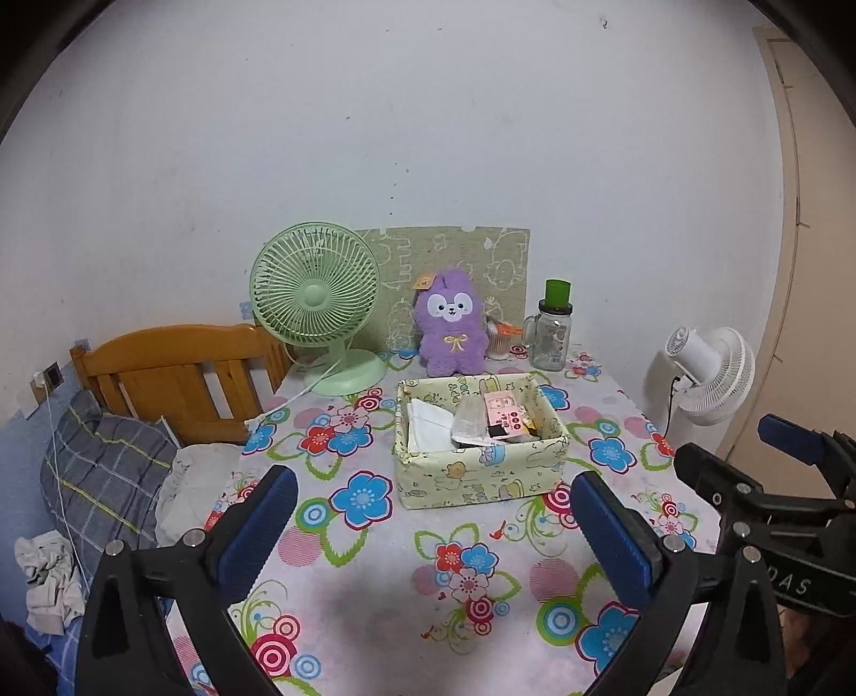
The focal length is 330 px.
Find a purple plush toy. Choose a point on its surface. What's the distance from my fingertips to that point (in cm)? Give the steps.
Where the fingertips would meet: pixel (430, 460), depth ≈ 13.1 cm
Purple plush toy: pixel (447, 312), depth ≈ 64.9 cm
Ahead = object depth − fingertip depth = 64.9 − 13.1 = 51.8 cm
Right of the fingertips ≈ 3.3 cm
Down from the fingertips ≈ -15.8 cm
Straight-line distance = √(ahead² + right² + down²) = √(51.8² + 3.3² + (-15.8)²) = 54.3 cm
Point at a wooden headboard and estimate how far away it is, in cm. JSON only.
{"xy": [155, 363], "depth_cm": 71.1}
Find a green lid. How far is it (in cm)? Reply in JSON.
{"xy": [557, 290], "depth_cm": 60.7}
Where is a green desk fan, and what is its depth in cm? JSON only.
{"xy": [316, 279], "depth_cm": 46.8}
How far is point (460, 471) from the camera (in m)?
0.341
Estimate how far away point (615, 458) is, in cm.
43.8
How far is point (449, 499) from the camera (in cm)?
37.1
